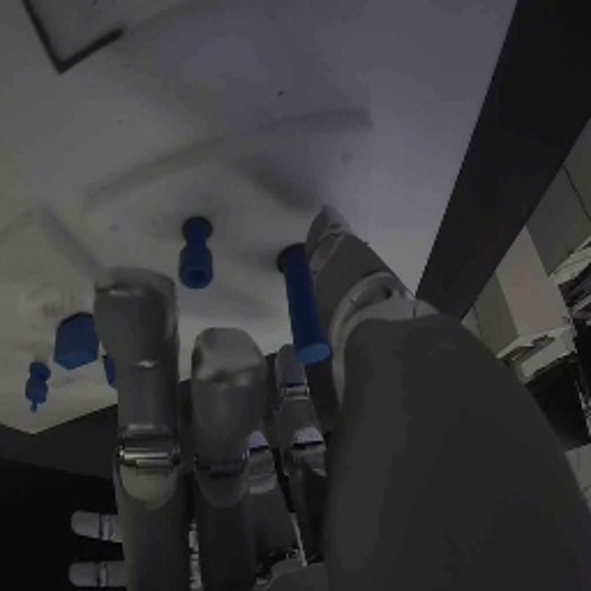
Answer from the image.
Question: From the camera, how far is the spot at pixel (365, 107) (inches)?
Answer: 4.1 inches.

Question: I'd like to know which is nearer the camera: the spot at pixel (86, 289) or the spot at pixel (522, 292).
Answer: The spot at pixel (86, 289).

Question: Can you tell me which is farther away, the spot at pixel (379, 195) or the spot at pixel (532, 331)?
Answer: The spot at pixel (532, 331).

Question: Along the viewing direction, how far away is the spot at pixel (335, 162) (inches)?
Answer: 4.6 inches.

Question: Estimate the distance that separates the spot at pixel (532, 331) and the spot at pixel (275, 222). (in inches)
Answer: 55.9 inches.

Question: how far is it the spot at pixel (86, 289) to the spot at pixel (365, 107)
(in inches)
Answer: 5.3 inches.

